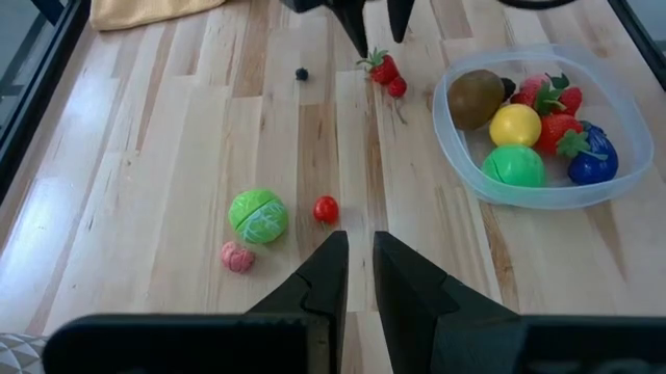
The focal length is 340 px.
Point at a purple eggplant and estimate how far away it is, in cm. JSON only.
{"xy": [588, 147], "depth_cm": 29.1}
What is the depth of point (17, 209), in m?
0.342
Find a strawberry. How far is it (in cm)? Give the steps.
Pixel: (382, 71)
Edge pixels: (370, 75), (391, 58)
Apparent size = √((391 − 370)² + (75 − 58)²) = 27 px
Actual size ≈ 2.9 cm
Distance = focal length × actual size / apparent size = 340 × 2.9 / 27 = 36.5 cm
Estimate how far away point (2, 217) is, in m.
0.339
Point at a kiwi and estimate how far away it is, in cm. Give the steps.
Pixel: (475, 97)
Edge pixels: (449, 108), (504, 90)
Apparent size = √((504 − 449)² + (108 − 90)²) = 58 px
Actual size ≈ 5.2 cm
Distance = focal length × actual size / apparent size = 340 × 5.2 / 58 = 30.5 cm
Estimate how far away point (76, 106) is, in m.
0.403
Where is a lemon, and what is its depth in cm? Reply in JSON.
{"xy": [516, 121], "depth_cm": 30.9}
